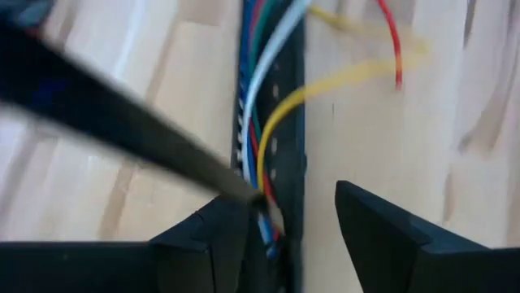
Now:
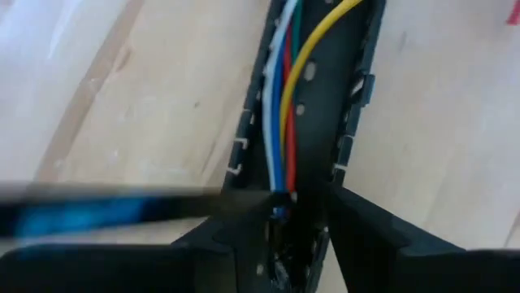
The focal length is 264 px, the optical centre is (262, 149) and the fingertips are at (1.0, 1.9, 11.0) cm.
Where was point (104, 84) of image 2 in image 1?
[130, 184]
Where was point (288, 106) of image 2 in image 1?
[262, 173]
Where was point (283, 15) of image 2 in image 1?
[244, 117]
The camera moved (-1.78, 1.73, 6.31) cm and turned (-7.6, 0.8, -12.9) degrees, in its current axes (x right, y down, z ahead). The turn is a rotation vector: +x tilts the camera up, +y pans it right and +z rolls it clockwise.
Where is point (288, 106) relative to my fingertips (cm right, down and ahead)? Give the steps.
Match in image 1: (262, 173)
Lens distortion: small
Corrected for the turn = (262, 173) rotated by (7.6, -0.8, 12.9) degrees = (257, 137)
Shift in x = 257 - 288 = -31 px
Pixels from centre = 257 - 262 = -5 px
Depth = (focal length · move right - pixels from centre · move ahead) / shift = (264 · (-1.78) - (-5) · 6.31) / (-31) = (-469.92 - (-31.55)) / (-31) = -438.37 / (-31) = 14.1 cm
Right of the camera = (x - centre x) · depth / focal length = (288 - 262) · 14.1 / 264 = 1.4 cm
Down from the camera = (y - centre y) · depth / focal length = (106 - 149) · 14.1 / 264 = -2.3 cm
From the fingertips = (right, down, depth) - fingertips = (1.4, -2.3, 14.1) - (1.0, 1.9, 11.0) = (0.4, -4.2, 3.1) cm
If I closed now, would that point be between the fingertips? no
